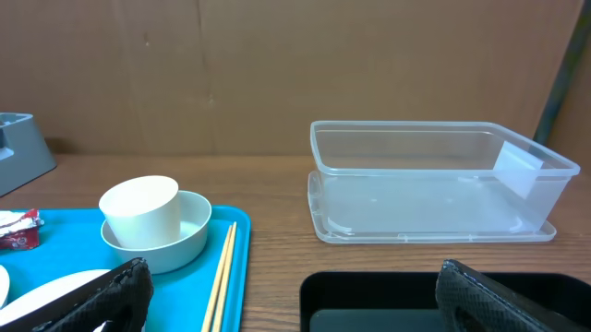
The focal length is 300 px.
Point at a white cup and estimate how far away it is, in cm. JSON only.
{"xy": [138, 204], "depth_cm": 31.3}
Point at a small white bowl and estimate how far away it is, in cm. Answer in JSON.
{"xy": [167, 257], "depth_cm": 32.0}
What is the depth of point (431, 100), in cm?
59.4
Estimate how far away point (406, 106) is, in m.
0.598
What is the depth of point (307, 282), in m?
0.274
